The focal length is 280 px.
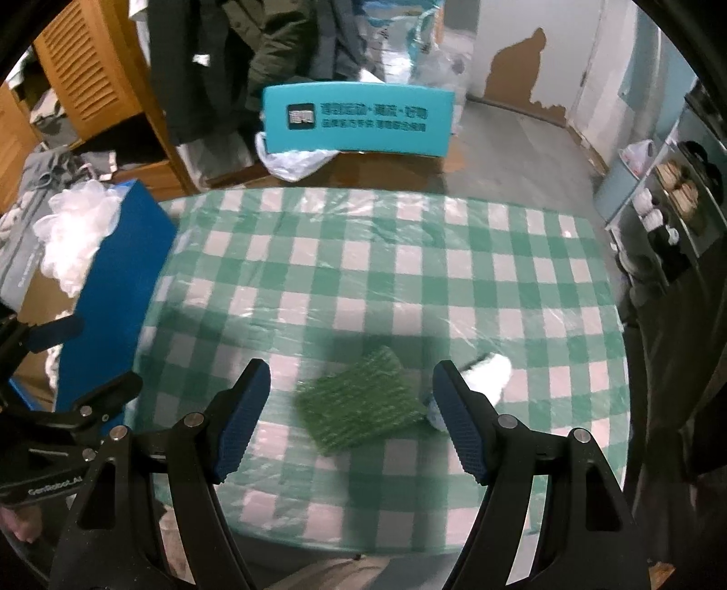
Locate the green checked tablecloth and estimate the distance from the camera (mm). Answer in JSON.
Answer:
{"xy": [386, 272], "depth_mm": 308}

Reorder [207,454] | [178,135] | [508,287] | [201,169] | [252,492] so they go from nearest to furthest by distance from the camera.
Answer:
1. [207,454]
2. [252,492]
3. [508,287]
4. [178,135]
5. [201,169]

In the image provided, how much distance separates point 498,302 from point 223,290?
31.1cm

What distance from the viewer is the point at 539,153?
0.975 m

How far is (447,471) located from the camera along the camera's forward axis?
208mm

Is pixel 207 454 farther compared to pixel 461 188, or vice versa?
pixel 461 188

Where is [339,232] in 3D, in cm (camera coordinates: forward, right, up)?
(32.6, -1.5, 7.2)

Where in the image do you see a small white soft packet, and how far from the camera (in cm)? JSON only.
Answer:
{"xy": [486, 372], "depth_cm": 22.0}

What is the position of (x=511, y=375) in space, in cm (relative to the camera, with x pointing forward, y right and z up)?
(24.9, 16.7, -8.5)

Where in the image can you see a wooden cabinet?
(87,77)

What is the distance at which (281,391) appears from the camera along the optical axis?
255 mm

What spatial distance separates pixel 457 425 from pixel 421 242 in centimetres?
26.0

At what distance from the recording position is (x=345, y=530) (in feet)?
0.576

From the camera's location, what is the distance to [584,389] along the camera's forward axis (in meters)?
0.222

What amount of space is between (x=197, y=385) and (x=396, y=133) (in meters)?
0.492

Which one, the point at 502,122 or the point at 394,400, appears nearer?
the point at 394,400

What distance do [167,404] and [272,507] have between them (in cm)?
15.0

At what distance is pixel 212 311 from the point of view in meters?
0.285

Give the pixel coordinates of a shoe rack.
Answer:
[673,195]

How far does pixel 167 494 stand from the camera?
0.183 metres

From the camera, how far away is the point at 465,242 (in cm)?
31.5
